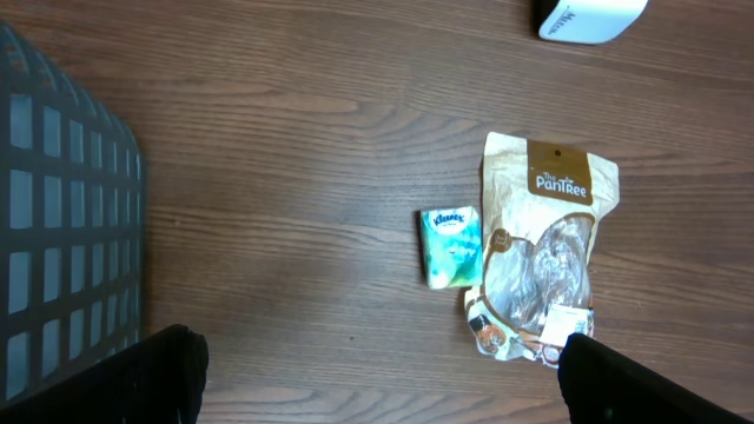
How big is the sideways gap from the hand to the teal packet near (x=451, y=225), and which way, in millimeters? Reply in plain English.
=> To be in line with the teal packet near (x=451, y=225), the fingertips should slide 68 mm to the right.
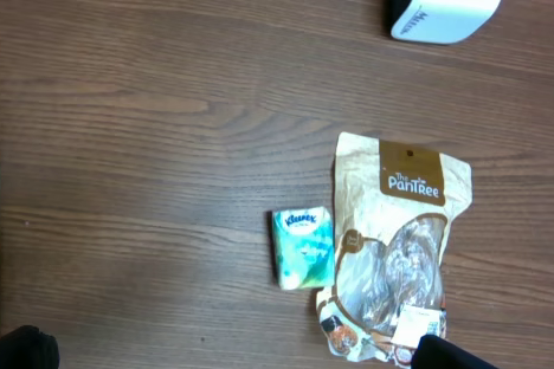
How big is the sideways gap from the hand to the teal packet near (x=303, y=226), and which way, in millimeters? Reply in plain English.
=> To be in line with the teal packet near (x=303, y=226), the fingertips should slide 68 mm to the right.
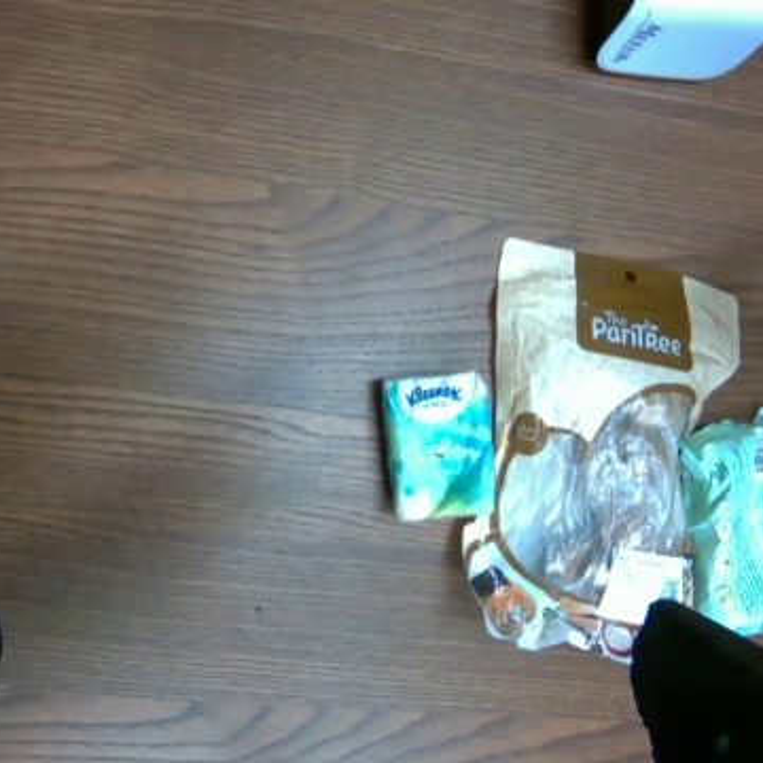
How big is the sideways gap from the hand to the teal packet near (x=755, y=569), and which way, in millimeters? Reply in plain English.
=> To be in line with the teal packet near (x=755, y=569), the fingertips should slide 255 mm to the right.
